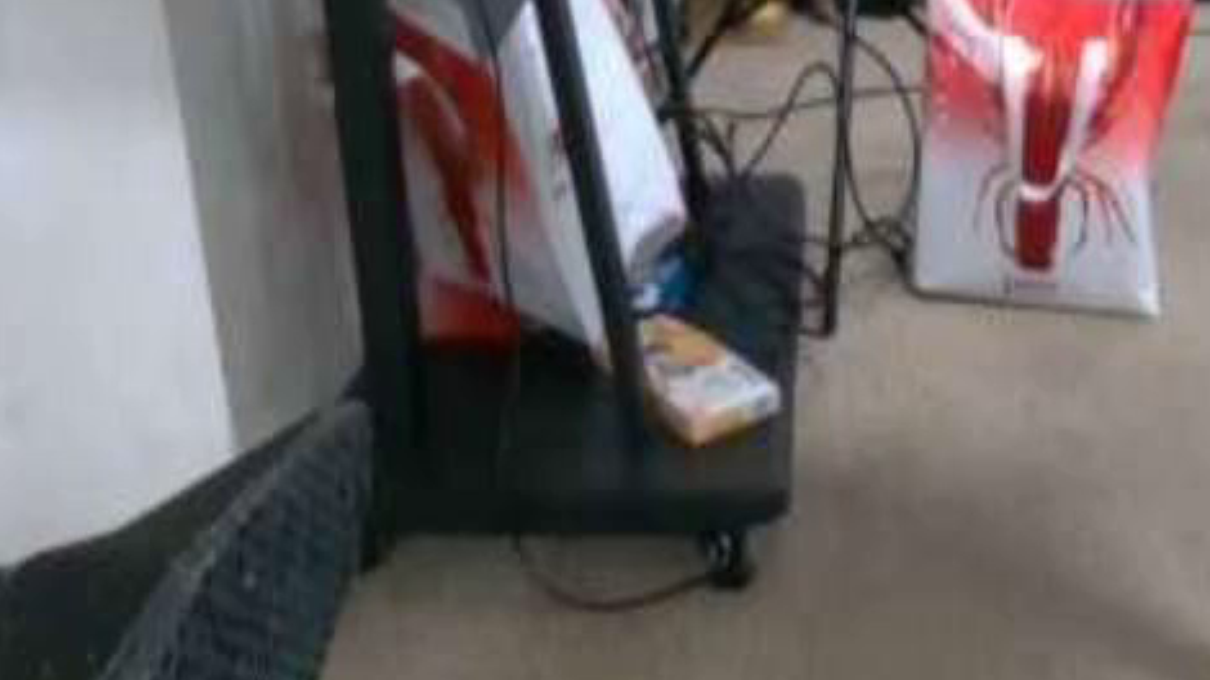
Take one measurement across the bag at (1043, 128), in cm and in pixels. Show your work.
Actual size: about 25.9 cm
Edges: (928, 115), (1156, 141)
Size in pixels = sqrt((1156 - 928)^2 + (141 - 115)^2) = 229 px
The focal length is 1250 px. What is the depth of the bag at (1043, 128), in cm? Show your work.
Distance = focal length * actual size / size in pixels = 1250 * 25.9 / 229 = 141.4 cm
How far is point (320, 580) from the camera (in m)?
0.10
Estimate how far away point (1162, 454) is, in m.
1.23
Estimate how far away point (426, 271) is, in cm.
121.9
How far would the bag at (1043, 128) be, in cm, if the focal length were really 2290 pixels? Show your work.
Distance = focal length * actual size / size in pixels = 2290 * 25.9 / 229 = 259.0 cm
